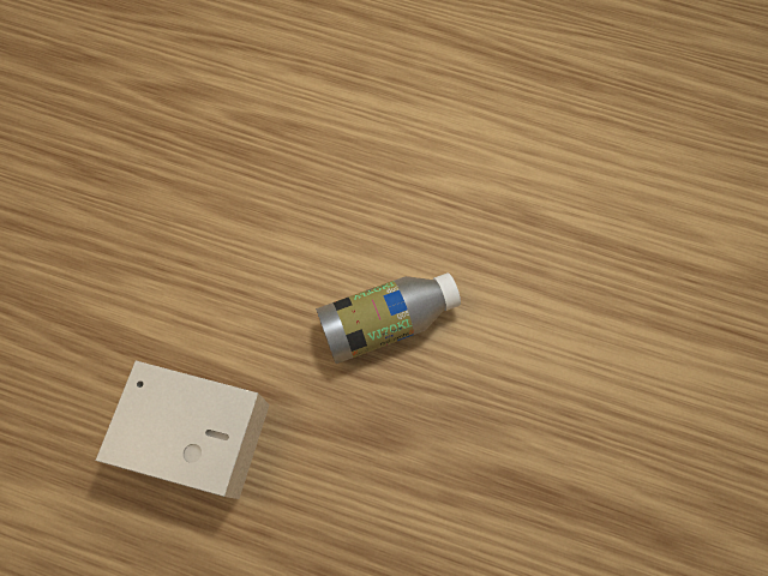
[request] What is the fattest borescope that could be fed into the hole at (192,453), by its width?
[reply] 14mm
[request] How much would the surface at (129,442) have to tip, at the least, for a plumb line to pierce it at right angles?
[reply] 0°
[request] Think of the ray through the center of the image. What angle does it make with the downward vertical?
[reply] 20°
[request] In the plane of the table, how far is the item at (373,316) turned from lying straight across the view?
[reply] 21°
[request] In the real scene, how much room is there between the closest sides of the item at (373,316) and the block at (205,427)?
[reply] 64mm
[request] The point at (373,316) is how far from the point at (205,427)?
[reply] 154mm
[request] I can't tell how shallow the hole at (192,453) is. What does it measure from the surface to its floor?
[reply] 3mm
